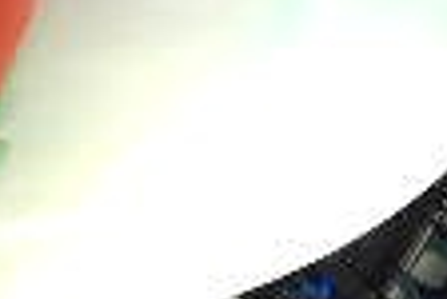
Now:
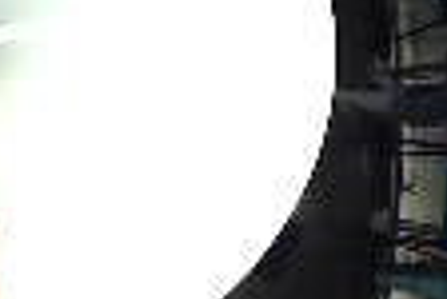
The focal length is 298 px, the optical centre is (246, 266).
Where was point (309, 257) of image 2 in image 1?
hidden
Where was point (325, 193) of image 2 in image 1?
hidden
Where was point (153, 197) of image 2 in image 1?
[375, 19]
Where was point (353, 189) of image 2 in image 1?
hidden
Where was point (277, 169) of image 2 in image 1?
out of view
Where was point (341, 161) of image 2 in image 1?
hidden
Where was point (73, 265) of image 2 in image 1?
[181, 84]
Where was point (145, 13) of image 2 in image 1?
out of view
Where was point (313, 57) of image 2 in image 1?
out of view
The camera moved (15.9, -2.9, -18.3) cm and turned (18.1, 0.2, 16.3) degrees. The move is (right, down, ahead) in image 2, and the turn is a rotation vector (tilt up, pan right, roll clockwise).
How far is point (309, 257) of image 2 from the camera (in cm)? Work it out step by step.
In image 1: hidden, so can't triangulate
Depth ≈ 170.1 cm
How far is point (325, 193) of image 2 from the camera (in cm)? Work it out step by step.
In image 1: hidden, so can't triangulate
Depth ≈ 168.7 cm
